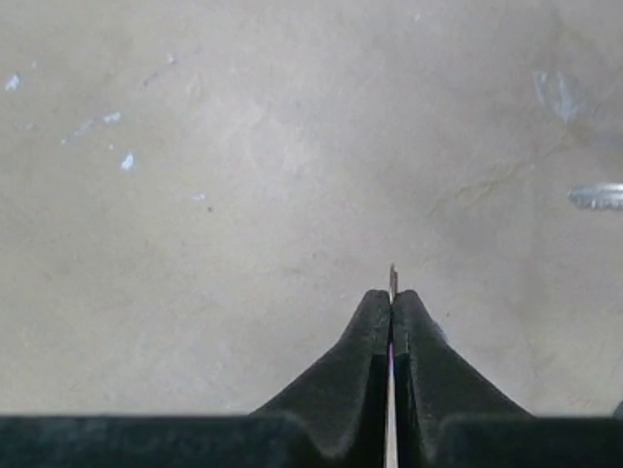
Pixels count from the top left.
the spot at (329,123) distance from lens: 10.3in
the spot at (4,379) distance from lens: 11.7in
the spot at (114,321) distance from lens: 11.1in
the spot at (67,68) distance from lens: 11.8in
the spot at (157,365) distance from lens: 10.8in
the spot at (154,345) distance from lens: 10.8in
